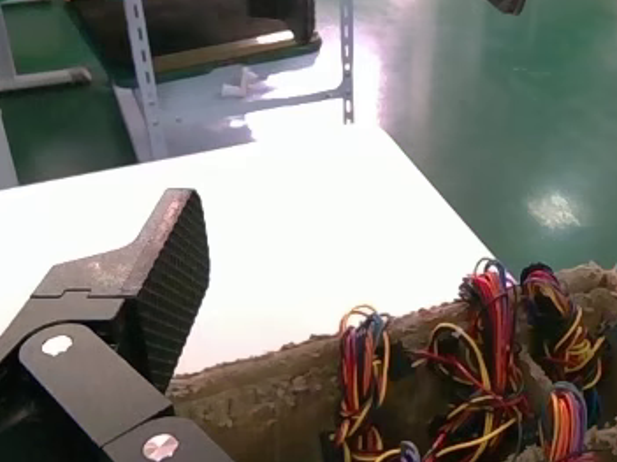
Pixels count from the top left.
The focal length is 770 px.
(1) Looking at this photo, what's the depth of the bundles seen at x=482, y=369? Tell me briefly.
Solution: About 0.44 meters from the camera.
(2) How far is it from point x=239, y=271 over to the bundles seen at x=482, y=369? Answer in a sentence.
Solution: The distance is about 0.54 meters.
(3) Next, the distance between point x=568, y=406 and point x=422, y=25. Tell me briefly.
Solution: About 3.01 meters apart.
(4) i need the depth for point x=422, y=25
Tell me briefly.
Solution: Somewhere near 3.22 meters.
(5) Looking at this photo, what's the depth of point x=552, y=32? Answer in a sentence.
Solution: I'd estimate 3.06 meters.
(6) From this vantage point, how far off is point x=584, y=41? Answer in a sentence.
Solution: That's 2.98 meters.
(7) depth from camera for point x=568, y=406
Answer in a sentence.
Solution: Point x=568, y=406 sits about 0.39 meters away.
